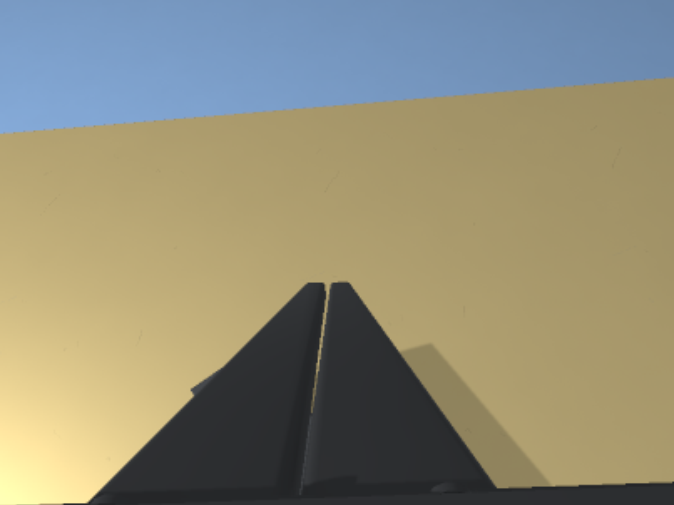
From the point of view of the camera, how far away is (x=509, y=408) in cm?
33.2

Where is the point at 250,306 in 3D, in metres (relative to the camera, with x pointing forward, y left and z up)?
(0.381, 0.049, -0.031)

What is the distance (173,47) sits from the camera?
153.9 centimetres

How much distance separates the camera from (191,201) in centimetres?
42.4

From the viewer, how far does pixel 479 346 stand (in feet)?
1.148

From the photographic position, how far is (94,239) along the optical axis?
0.419m

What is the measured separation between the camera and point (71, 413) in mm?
364

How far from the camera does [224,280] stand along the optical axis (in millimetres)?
392

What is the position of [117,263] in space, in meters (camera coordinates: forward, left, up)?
(0.408, 0.131, -0.006)

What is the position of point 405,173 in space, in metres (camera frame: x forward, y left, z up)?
(0.414, -0.044, 0.051)

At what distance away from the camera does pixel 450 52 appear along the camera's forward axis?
1424 millimetres

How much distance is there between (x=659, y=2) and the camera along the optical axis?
4.671 ft
